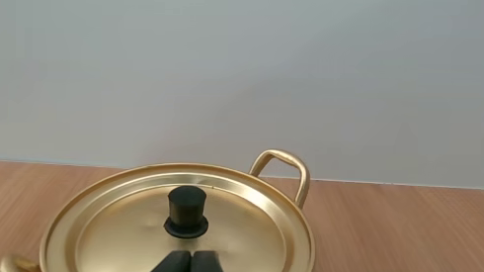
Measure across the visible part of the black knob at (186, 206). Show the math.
Actual span ~ 3.1 cm
Endpoints: (186, 186), (186, 237)
Span in pixels = 237 - 186 = 51 px
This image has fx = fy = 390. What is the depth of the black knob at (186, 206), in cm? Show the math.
Distance from the camera = focal length * actual span / span in pixels = 390 * 3.1 / 51 = 23.7 cm
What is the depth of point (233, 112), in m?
0.410
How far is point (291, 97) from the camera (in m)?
0.402
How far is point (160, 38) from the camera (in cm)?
36.8
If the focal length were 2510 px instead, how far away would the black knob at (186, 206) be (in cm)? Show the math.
Distance from the camera = focal length * actual span / span in pixels = 2510 * 3.1 / 51 = 152.6 cm
